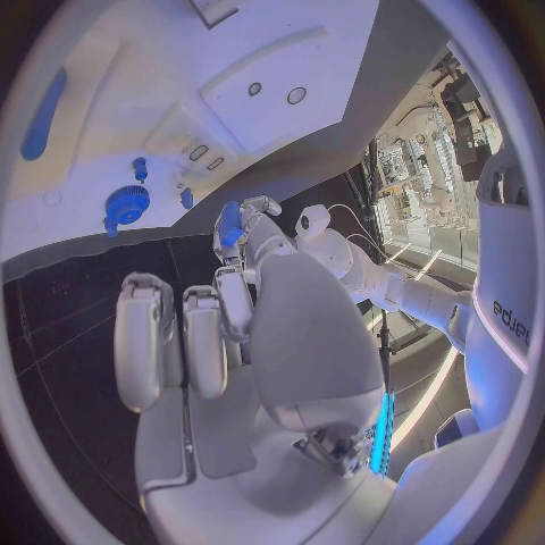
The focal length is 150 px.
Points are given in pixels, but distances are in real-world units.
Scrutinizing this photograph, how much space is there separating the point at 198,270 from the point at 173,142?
91.7cm

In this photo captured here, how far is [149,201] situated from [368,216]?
30.27 inches

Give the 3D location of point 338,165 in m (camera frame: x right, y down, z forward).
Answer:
(0.233, -0.281, 0.421)

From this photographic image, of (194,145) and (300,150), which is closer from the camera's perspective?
(194,145)

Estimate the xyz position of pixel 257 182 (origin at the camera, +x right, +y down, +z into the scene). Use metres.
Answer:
(-0.024, -0.169, 0.334)

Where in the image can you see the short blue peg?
(140,169)

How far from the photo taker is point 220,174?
22.2cm

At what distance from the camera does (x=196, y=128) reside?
0.12m

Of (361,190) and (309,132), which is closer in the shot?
(309,132)

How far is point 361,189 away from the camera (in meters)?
0.62

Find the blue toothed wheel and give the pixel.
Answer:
[127,204]

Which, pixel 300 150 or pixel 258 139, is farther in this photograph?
pixel 300 150

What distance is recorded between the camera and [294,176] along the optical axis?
0.39m

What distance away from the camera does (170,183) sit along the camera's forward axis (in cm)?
17.9

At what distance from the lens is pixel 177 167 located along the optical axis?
15.7 cm

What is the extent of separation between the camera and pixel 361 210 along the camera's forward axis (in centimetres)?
61.8

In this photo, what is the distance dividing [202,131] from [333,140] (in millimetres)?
260

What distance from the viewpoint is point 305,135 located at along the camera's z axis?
0.689ft

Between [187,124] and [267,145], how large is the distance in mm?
130
